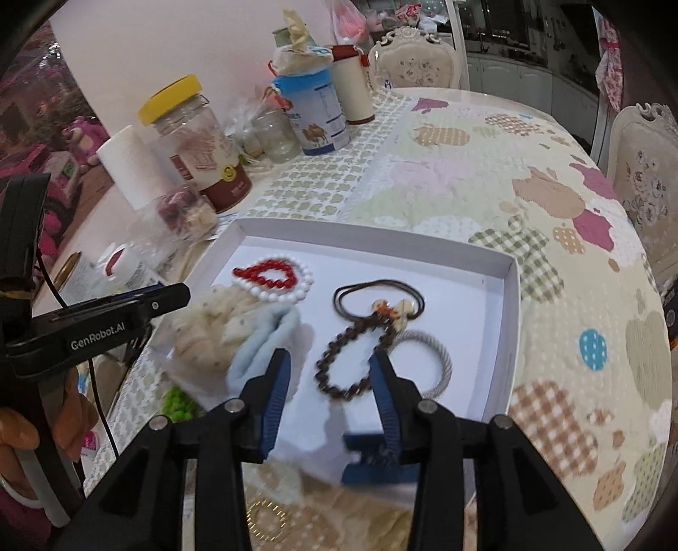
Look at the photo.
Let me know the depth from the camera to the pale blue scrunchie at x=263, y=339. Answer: 18.8 centimetres
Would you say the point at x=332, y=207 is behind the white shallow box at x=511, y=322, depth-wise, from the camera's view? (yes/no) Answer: yes
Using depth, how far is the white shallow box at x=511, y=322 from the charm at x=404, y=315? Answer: 9.1 centimetres
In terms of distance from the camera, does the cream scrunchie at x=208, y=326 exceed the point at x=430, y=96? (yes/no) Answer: no
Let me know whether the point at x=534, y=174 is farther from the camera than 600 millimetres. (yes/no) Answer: no
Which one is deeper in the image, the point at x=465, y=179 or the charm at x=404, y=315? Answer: the point at x=465, y=179
